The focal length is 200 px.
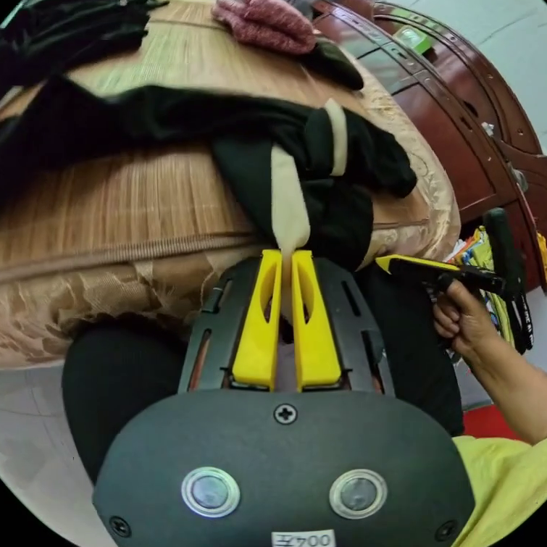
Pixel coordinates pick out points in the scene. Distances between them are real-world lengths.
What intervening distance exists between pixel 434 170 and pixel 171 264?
0.808 meters

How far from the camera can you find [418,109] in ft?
1.778

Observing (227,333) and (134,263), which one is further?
(134,263)

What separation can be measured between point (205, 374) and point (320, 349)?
4.2 cm

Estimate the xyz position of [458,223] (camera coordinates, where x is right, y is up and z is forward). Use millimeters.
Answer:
(653, 162, 519)

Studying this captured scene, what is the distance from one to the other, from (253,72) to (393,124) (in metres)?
0.568

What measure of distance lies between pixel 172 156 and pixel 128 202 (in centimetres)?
6.9

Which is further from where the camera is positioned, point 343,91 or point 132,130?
point 343,91

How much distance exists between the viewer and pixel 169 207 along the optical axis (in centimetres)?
16.4

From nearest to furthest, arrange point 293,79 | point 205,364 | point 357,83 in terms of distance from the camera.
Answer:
point 205,364
point 293,79
point 357,83

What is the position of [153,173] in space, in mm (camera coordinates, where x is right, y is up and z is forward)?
(-117, 93, 163)

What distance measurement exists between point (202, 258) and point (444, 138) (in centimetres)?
95.3

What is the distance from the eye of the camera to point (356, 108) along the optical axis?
0.513 metres

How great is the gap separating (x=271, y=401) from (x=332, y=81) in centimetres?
88.6

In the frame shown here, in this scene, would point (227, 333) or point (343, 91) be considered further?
point (343, 91)

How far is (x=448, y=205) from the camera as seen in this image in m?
0.493

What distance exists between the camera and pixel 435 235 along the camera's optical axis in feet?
1.627

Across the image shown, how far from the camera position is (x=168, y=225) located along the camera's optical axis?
161 mm

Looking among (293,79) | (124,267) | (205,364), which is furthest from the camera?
(293,79)

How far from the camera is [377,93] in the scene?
0.576 metres

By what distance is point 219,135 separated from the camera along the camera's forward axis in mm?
189

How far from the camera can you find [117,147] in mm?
150

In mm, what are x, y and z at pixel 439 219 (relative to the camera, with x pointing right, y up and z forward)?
(523, 159, 497)
